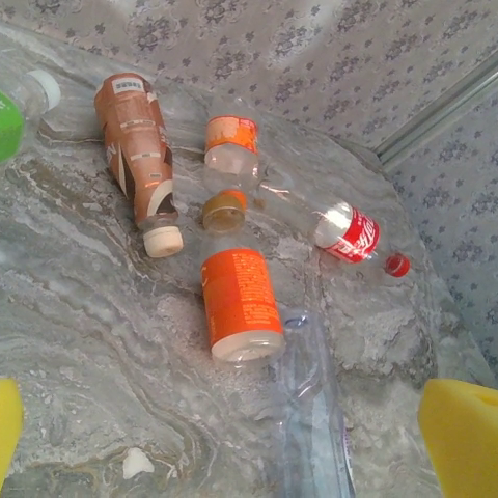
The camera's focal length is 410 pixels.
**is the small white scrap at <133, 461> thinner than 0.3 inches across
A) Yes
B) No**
B)

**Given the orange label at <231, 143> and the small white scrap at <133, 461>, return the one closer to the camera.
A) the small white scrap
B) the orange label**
A)

